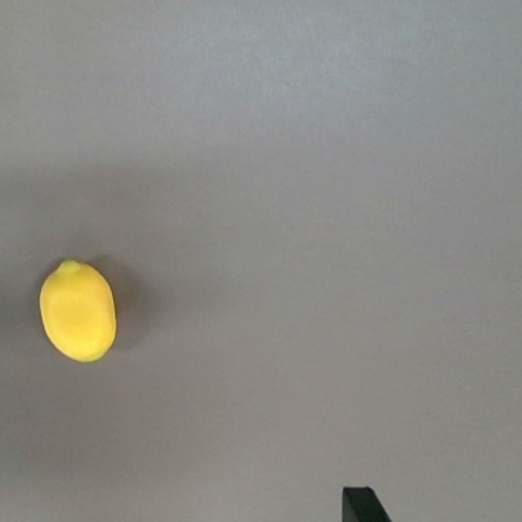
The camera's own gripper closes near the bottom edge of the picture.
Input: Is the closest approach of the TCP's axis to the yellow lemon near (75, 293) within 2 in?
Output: no
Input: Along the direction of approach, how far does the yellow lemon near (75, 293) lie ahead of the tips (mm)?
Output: Roughly 323 mm ahead of the tips.
